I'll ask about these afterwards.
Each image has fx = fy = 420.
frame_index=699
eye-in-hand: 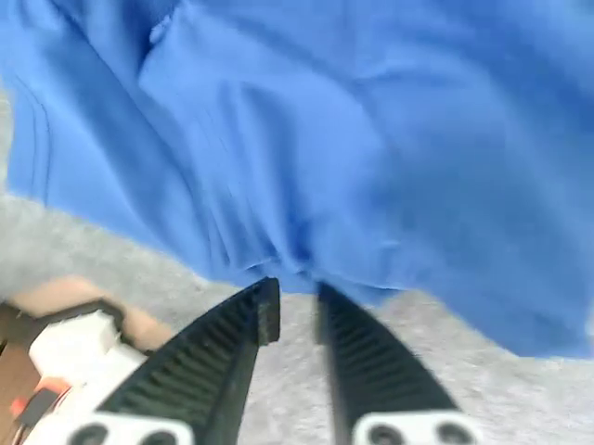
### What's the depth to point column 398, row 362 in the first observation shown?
97 mm

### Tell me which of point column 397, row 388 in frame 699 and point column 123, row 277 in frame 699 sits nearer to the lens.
point column 397, row 388 in frame 699

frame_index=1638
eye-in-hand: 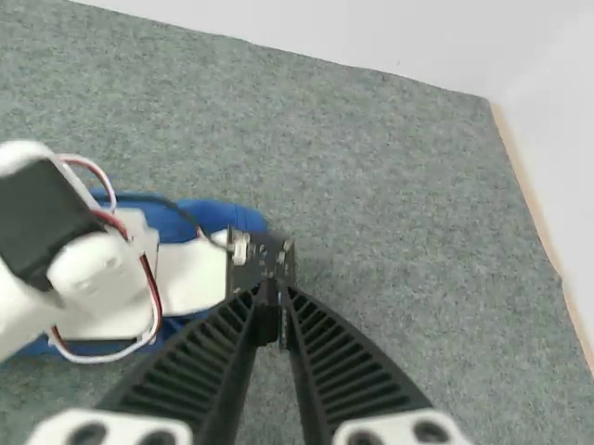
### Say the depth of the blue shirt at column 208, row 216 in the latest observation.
384 mm

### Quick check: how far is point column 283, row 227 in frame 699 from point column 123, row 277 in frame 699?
112 mm

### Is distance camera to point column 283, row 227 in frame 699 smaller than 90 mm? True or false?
false

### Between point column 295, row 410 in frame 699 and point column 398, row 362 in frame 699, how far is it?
203 mm

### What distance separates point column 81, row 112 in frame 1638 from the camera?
419 mm

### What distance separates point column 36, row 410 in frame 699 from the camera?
266 mm

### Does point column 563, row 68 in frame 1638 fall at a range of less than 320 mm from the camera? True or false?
false

